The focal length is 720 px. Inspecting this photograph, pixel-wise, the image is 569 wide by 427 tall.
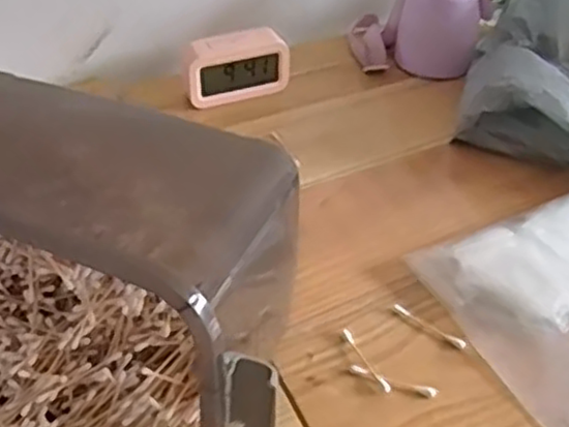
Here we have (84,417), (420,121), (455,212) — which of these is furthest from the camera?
(420,121)

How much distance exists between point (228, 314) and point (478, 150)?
0.453m

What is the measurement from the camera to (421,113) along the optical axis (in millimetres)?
943

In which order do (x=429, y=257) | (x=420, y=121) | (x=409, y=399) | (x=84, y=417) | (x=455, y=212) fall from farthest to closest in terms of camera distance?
1. (x=420, y=121)
2. (x=455, y=212)
3. (x=429, y=257)
4. (x=409, y=399)
5. (x=84, y=417)

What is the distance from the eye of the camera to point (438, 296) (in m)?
0.694

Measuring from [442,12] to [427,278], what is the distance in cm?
41.5

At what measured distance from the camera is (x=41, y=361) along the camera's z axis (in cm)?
56.2

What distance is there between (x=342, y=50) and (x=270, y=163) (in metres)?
0.560

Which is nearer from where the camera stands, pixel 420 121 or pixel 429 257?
pixel 429 257

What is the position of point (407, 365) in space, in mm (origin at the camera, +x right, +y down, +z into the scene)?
(107, 133, 648)

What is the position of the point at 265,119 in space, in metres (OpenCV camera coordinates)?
(-0.025, -0.122, 0.926)

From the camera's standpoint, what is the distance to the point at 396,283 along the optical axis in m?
0.722

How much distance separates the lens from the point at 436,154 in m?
0.892

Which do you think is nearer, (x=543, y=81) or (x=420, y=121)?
(x=543, y=81)

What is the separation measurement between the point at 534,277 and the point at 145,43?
597 millimetres

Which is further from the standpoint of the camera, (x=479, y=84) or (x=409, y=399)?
(x=479, y=84)

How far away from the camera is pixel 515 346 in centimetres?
65.8

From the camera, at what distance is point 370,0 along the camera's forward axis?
1.083m

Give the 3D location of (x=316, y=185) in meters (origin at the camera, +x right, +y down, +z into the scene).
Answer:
(0.036, -0.032, 0.825)

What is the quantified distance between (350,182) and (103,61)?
1.283ft

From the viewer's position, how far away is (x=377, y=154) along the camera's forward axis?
2.920ft

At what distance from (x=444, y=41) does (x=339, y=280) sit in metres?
0.420

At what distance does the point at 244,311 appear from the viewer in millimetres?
582
